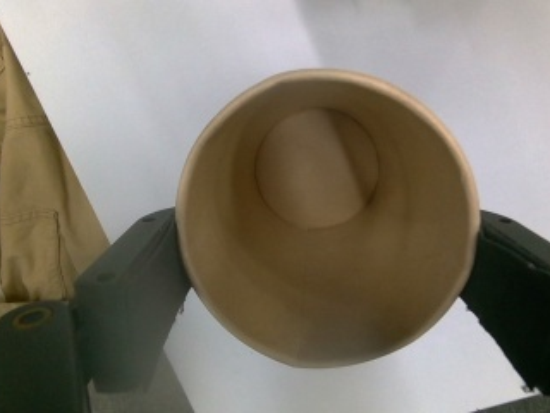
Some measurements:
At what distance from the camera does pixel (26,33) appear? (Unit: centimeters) Approximately 28.1 centimeters
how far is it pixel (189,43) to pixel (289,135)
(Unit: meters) Approximately 0.160 meters
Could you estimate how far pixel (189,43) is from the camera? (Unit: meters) Approximately 0.273 meters
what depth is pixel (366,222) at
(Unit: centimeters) Approximately 15.4 centimeters
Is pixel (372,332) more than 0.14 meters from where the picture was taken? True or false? False
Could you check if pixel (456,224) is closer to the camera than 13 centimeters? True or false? True
